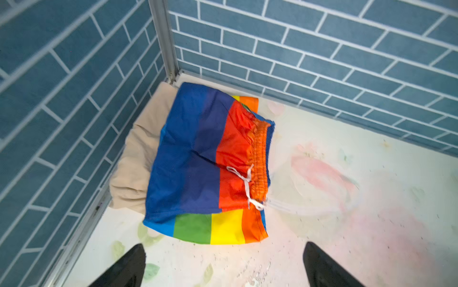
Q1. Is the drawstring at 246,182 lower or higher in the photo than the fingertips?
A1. The drawstring at 246,182 is higher in the photo.

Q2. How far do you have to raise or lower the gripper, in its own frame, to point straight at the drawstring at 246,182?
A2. Shift 99 mm down.

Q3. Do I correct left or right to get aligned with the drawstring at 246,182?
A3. Right.

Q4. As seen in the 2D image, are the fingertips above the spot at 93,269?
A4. Yes.

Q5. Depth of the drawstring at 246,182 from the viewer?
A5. Depth: 318 mm.

